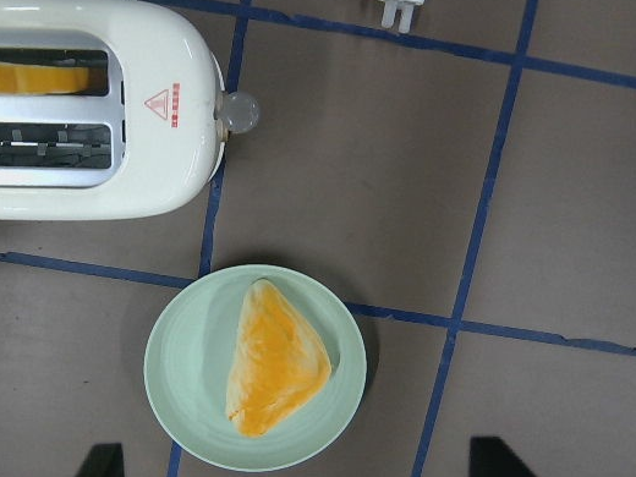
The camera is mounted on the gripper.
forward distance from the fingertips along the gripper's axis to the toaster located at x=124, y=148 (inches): 7
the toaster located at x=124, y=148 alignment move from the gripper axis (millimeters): left 87, then up 97
